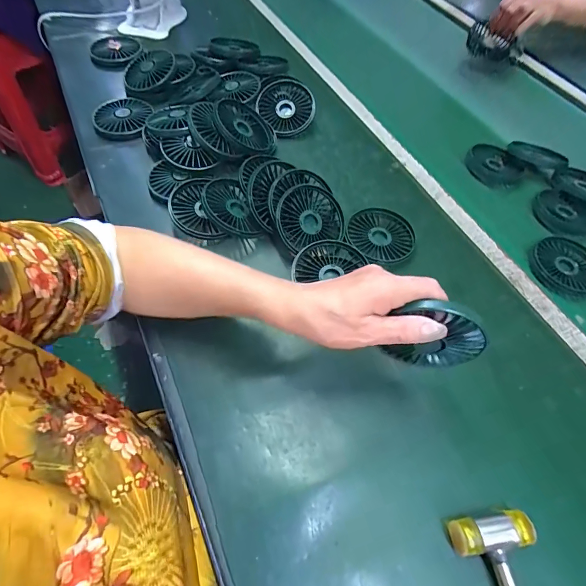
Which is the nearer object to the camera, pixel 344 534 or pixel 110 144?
pixel 344 534

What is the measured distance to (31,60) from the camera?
1004 millimetres

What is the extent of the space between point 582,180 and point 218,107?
1.779 ft

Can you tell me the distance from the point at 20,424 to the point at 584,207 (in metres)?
0.672

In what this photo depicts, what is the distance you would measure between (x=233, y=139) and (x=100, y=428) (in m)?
0.389

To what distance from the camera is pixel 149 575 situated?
20.9 centimetres

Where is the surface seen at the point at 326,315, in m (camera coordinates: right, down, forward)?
(0.025, 0.017, 0.267)

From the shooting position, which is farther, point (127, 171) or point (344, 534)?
point (127, 171)

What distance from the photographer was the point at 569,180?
1.755ft

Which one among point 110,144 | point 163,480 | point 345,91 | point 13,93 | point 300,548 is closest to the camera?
point 163,480

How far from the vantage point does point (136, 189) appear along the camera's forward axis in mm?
464

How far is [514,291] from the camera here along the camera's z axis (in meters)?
0.422

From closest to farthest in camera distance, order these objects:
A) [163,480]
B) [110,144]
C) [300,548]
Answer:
[163,480], [300,548], [110,144]

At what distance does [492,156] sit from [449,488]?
49.0 cm

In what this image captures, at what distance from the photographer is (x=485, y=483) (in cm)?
31.4

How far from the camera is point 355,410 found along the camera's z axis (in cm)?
34.1

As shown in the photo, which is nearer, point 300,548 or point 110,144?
point 300,548

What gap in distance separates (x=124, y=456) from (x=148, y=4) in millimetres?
783

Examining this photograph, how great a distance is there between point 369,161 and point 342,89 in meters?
0.164

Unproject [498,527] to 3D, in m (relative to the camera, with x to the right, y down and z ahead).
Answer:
(0.162, 0.184, 0.281)

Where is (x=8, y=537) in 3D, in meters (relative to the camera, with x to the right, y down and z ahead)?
(-0.128, 0.110, 0.161)

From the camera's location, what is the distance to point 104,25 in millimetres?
639

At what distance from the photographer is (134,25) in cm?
63.4
